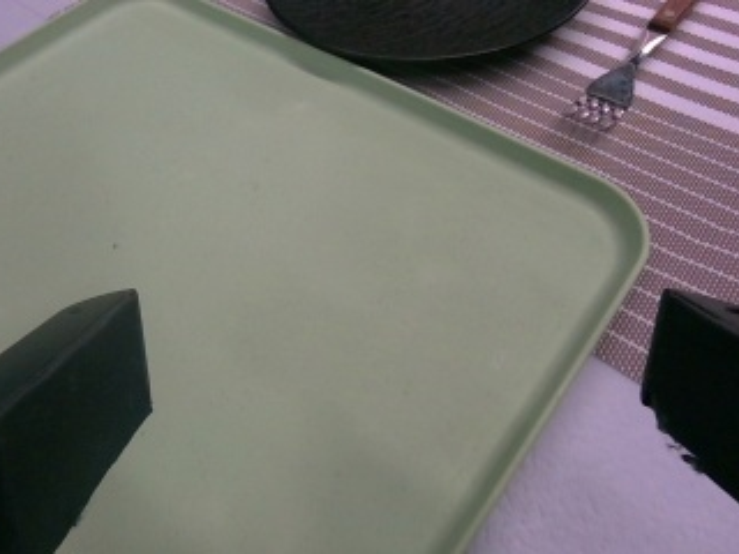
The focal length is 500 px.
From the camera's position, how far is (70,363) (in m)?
0.064

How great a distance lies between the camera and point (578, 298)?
208 millimetres

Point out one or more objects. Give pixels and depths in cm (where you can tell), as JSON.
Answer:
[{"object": "dark round plate", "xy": [426, 19]}, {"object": "striped placemat", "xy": [737, 183], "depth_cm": 24.1}, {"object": "pale green tray", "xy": [241, 252], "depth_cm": 23.0}, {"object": "wooden-handled fork", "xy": [626, 70], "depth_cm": 28.1}]

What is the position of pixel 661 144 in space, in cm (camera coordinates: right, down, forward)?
(14.5, -6.6, 25.5)

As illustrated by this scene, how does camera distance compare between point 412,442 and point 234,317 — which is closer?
point 412,442

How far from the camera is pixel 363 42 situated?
28.5cm

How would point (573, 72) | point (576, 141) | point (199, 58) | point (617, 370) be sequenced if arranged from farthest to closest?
point (199, 58)
point (573, 72)
point (576, 141)
point (617, 370)

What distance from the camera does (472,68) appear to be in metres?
0.291

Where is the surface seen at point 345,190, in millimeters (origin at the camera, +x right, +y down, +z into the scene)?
(-12, -42, 245)

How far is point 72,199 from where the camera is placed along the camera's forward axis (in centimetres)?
25.2

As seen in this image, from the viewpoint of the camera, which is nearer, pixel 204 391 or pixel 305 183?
pixel 204 391

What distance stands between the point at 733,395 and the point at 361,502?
0.415 ft

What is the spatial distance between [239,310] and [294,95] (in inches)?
5.41

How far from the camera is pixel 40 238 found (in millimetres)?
240

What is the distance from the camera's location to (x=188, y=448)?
184mm

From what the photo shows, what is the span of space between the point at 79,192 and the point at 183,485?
166mm

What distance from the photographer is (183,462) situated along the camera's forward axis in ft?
0.595

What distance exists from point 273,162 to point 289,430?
0.138 metres
